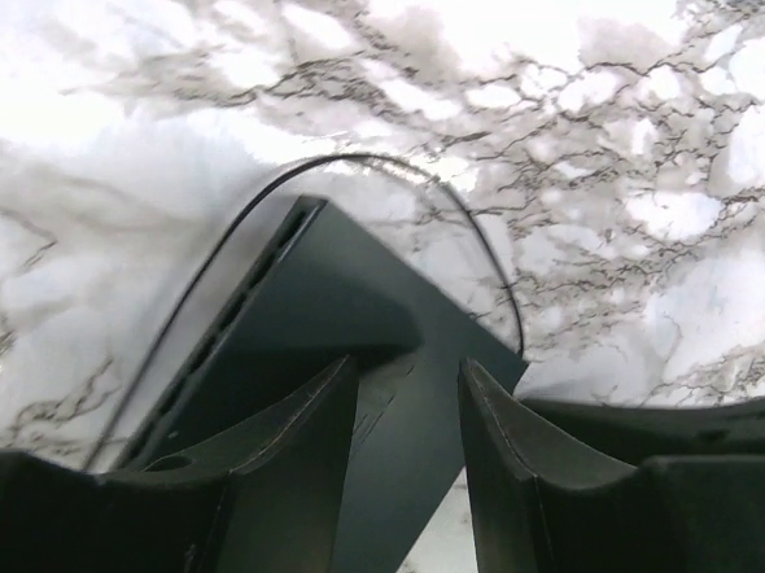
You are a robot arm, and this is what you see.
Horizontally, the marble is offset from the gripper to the right.
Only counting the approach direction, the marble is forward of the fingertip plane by 11.7 centimeters.
